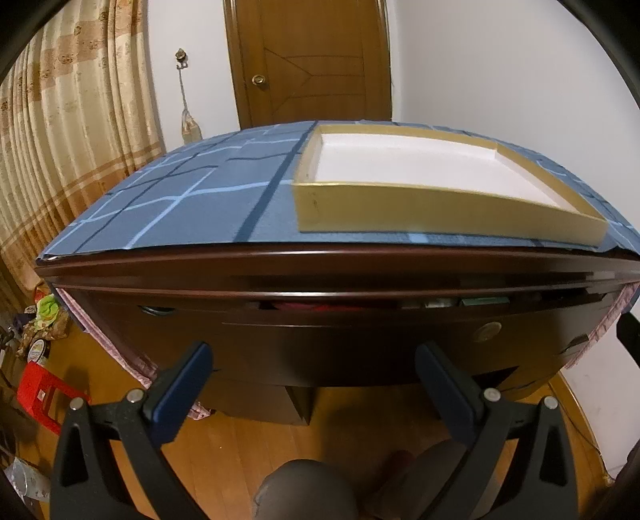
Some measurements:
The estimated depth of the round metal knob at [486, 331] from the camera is 173 millimeters.
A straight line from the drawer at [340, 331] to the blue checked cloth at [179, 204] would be 187 millimeters long.
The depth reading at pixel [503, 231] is 125 millimeters.
